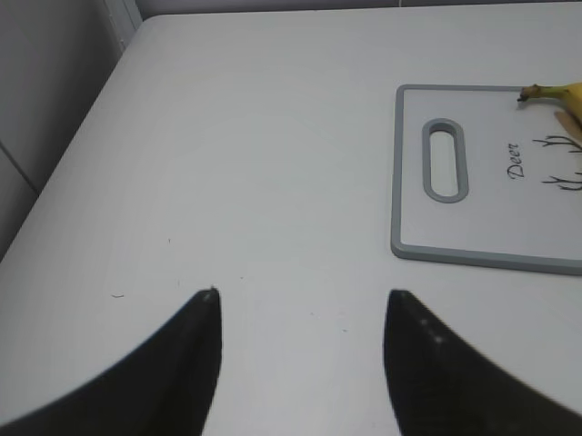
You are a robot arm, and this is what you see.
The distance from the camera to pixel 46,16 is 20.9 in.
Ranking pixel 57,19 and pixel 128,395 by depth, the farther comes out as pixel 57,19.
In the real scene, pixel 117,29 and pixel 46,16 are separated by 6.0 in, point to point.
